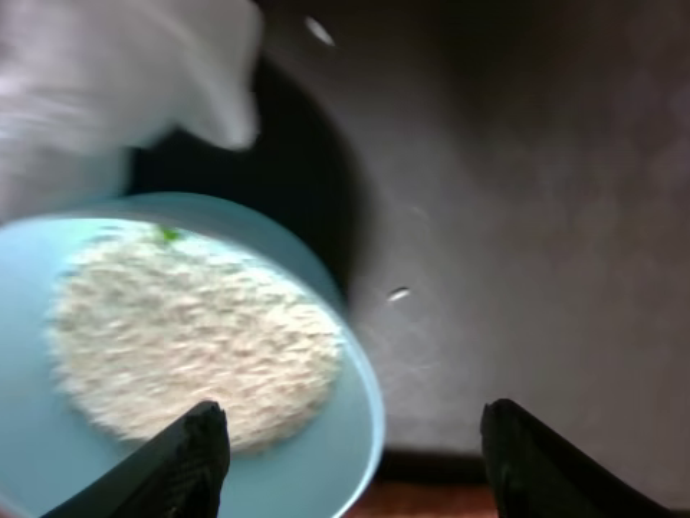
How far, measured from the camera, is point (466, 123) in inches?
5.08

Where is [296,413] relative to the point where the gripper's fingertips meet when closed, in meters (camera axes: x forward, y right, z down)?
(0.066, -0.017, 0.019)

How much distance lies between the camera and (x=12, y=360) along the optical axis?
141 mm

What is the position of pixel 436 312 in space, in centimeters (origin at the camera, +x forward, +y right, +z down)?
(15.8, 3.1, 1.8)

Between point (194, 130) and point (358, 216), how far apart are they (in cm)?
5.6

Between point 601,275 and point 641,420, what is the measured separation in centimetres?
7.2

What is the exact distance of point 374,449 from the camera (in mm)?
119

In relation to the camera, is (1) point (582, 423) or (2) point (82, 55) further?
(1) point (582, 423)

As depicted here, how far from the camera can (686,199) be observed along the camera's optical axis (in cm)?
13.7

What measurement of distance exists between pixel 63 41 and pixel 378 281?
0.338ft

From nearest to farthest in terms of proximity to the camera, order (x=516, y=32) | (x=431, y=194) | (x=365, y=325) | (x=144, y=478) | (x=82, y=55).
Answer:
1. (x=144, y=478)
2. (x=82, y=55)
3. (x=516, y=32)
4. (x=431, y=194)
5. (x=365, y=325)

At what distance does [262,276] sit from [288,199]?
25 millimetres

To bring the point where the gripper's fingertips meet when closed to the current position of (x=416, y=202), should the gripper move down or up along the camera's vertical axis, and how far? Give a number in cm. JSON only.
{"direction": "up", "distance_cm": 5.1}

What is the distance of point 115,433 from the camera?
161 millimetres

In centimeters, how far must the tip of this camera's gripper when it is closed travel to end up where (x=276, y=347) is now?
6.1

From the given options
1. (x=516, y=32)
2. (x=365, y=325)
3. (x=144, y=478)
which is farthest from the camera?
(x=365, y=325)

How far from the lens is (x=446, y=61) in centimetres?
12.2

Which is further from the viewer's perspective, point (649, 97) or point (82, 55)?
point (649, 97)

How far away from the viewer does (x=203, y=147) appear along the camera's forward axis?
0.439ft

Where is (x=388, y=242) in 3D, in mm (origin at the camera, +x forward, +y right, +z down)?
(146, 14, -5)

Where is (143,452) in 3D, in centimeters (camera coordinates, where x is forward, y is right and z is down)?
(7.1, -3.1, 2.9)

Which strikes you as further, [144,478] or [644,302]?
[644,302]

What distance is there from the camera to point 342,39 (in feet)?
0.395

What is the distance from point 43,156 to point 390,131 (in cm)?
9.2

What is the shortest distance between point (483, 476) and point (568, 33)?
0.168 metres

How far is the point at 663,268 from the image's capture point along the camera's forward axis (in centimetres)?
14.8

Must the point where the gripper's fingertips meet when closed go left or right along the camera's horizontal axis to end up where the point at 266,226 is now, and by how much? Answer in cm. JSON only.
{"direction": "left", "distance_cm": 2.3}
